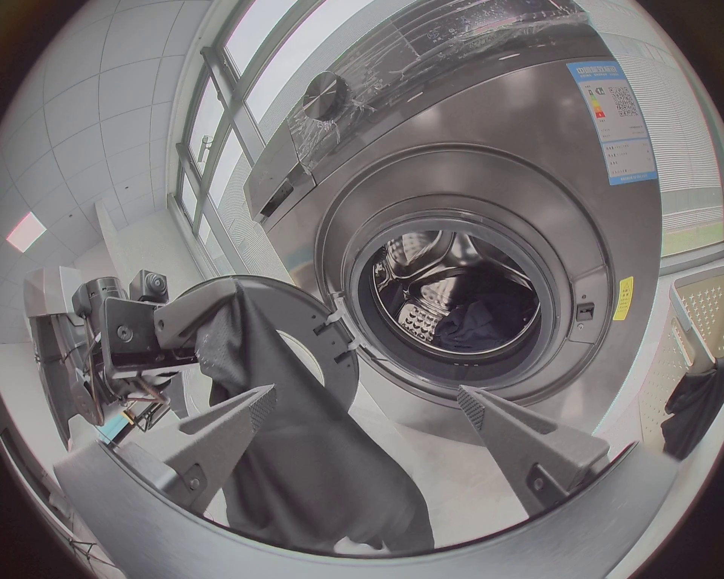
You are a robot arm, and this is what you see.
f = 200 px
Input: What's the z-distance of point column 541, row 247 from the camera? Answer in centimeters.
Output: about 15.2 centimeters
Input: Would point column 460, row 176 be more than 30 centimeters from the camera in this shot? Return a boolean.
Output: false
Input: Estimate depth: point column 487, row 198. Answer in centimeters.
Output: about 16.1 centimeters
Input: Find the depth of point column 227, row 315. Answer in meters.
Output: about 0.107 meters
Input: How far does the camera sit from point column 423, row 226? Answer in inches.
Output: about 8.3 inches
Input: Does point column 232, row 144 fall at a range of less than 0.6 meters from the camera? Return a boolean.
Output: false
